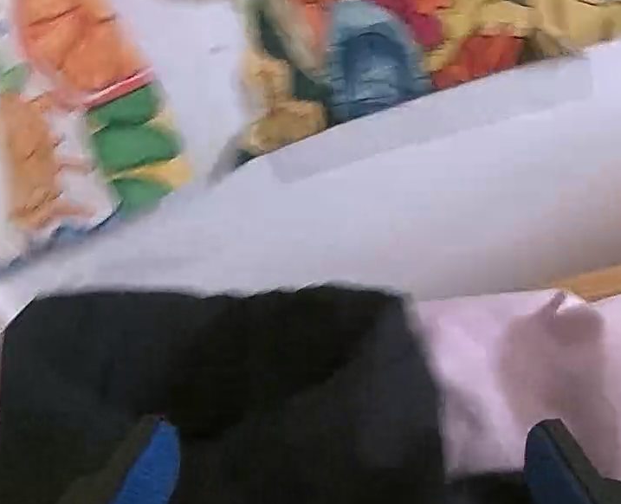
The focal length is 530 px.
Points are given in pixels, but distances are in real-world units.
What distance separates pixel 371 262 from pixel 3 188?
0.262m

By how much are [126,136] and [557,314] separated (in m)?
0.250

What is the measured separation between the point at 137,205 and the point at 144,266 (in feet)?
0.174

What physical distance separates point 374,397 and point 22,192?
303 millimetres

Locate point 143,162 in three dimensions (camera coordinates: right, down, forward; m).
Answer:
(-0.100, -0.054, 0.304)

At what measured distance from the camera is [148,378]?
221mm

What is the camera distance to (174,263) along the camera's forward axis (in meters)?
0.349

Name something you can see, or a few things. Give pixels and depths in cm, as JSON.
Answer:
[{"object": "jacket", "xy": [223, 361], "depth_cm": 21.0}]

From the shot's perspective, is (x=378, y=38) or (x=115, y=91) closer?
(x=378, y=38)

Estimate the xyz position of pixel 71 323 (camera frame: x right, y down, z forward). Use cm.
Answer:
(-11.2, 3.2, 23.0)

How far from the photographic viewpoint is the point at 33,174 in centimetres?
32.1

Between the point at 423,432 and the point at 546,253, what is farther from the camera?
the point at 546,253

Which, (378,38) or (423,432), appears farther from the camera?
(378,38)

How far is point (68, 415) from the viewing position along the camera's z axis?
204 millimetres

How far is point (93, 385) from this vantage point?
0.215 m

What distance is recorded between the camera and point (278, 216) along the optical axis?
309 mm

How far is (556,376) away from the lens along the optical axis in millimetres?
185

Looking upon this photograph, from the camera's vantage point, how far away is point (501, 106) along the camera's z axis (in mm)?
241
